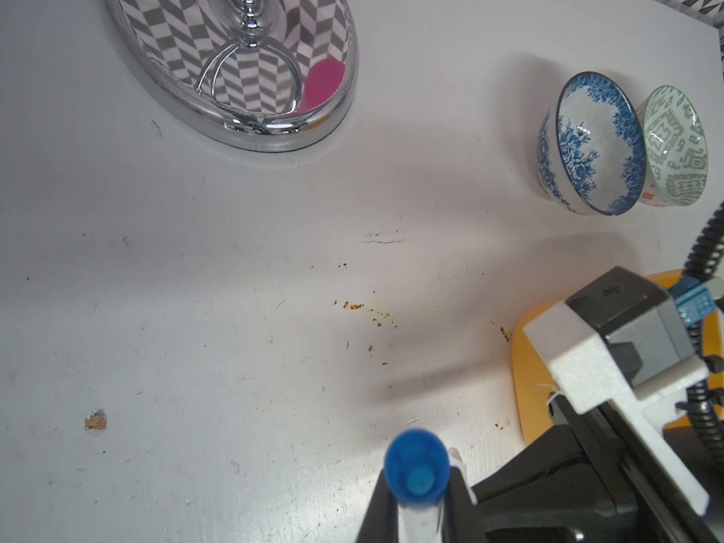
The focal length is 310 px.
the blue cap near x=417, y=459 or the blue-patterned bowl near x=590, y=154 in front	The blue cap
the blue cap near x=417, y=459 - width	1.6cm
